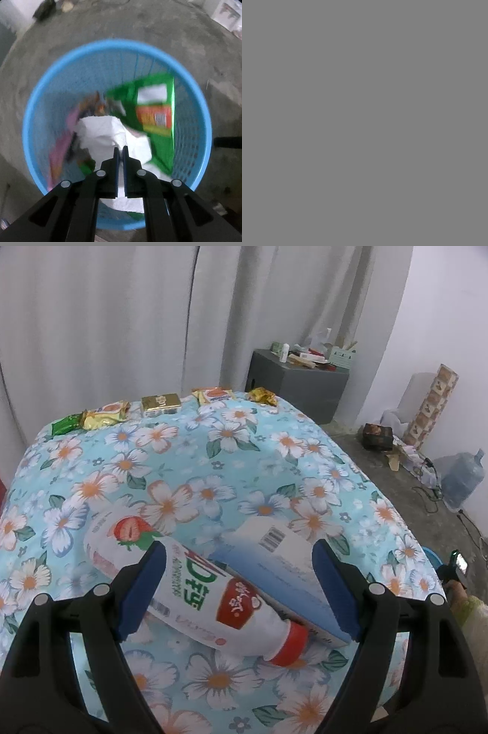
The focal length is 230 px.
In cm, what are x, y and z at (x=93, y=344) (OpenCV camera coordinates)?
(-62.1, -59.8, 65.6)

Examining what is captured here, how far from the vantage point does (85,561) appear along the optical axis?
18.4 centimetres

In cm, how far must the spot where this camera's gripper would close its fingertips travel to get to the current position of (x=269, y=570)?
7.1

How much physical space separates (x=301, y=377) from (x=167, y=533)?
1.119 m

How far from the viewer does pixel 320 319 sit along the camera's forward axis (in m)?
1.140

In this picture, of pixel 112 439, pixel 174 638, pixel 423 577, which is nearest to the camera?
pixel 174 638

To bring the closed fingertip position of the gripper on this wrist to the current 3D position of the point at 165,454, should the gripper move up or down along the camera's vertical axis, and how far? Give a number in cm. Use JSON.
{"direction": "up", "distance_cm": 8.0}

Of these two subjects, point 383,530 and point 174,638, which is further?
point 383,530

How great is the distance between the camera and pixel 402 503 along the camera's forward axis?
1.083m

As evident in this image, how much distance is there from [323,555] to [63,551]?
0.802 ft

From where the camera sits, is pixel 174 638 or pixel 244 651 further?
pixel 174 638

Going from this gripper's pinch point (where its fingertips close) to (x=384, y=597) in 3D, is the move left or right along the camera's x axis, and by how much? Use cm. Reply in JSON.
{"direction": "right", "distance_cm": 5.3}

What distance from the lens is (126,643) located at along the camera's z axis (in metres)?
0.144

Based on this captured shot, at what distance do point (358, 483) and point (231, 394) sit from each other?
1.041 feet

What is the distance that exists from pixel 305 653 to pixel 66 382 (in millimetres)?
1160

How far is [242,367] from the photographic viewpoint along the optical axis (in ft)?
3.628

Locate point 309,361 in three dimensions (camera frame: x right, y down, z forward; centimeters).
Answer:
(36.9, -71.3, 110.1)

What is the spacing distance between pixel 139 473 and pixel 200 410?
17.6 cm

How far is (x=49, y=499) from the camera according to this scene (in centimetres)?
21.6

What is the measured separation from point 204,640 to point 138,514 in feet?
0.510

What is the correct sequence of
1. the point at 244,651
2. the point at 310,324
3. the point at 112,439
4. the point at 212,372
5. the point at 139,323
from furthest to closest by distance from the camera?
the point at 310,324, the point at 212,372, the point at 139,323, the point at 112,439, the point at 244,651

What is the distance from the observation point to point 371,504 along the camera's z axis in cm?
31.5

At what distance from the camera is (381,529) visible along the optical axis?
28.3cm

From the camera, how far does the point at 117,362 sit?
2.539 ft

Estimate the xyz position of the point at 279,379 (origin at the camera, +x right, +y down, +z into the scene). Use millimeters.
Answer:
(178, -556, 1057)

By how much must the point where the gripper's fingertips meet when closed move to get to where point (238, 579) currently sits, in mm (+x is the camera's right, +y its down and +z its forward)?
(-2, 37, 36)

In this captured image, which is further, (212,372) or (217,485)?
(212,372)
